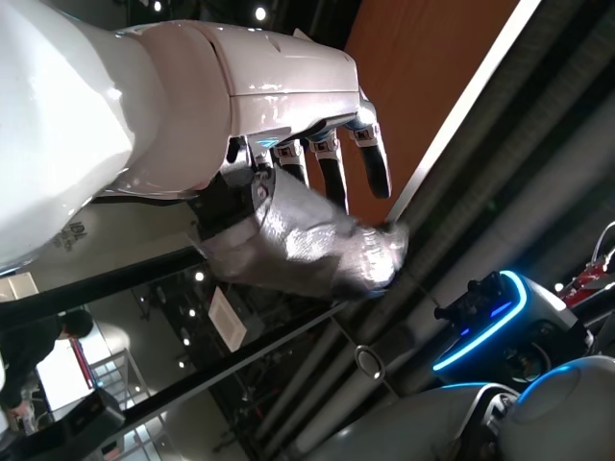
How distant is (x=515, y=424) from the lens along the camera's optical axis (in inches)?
6.71

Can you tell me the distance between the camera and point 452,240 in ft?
7.72

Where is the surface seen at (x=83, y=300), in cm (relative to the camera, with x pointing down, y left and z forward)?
(13.2, 44.3, 71.9)

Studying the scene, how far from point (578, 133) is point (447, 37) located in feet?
5.66

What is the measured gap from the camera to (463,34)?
17.84 inches

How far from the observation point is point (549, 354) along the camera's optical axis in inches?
13.63

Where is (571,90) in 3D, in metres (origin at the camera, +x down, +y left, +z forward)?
(-0.665, -1.209, 1.788)

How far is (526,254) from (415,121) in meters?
1.85

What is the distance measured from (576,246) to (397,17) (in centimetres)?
184.9

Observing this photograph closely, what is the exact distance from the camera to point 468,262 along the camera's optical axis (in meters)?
2.29

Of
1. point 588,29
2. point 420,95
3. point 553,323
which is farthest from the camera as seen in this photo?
point 588,29

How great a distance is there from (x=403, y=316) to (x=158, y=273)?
7.321 feet

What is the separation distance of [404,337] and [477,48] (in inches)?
95.73

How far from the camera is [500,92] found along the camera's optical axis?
2015 mm

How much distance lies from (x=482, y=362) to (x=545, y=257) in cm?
195.0

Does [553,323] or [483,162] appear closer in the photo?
[553,323]

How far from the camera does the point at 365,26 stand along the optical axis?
1.847 ft

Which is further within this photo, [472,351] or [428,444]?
[472,351]

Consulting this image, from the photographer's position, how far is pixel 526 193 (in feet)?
6.55

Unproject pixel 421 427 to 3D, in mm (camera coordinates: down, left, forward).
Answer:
(106, -57, 203)

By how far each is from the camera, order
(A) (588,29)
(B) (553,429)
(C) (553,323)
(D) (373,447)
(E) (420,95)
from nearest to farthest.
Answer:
1. (B) (553,429)
2. (D) (373,447)
3. (C) (553,323)
4. (E) (420,95)
5. (A) (588,29)

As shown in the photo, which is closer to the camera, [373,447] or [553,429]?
[553,429]

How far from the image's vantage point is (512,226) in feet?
6.78
